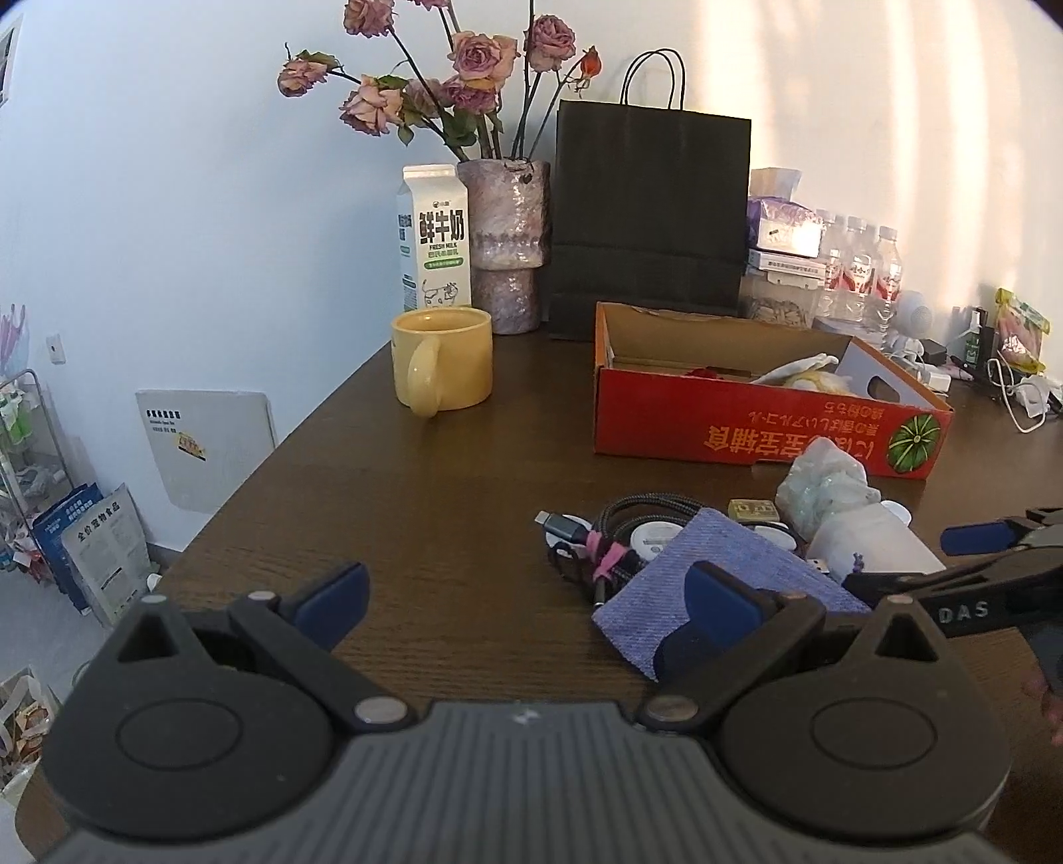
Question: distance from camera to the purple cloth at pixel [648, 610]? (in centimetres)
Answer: It's 22.2 cm away.

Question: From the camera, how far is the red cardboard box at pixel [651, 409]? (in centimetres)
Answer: Around 35.8 cm.

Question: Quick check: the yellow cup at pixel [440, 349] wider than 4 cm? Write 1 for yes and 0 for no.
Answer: 1

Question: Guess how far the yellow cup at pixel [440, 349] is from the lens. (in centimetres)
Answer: 41.9 cm from the camera.

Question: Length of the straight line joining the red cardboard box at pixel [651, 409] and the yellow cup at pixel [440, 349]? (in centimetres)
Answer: roughly 18.6 cm

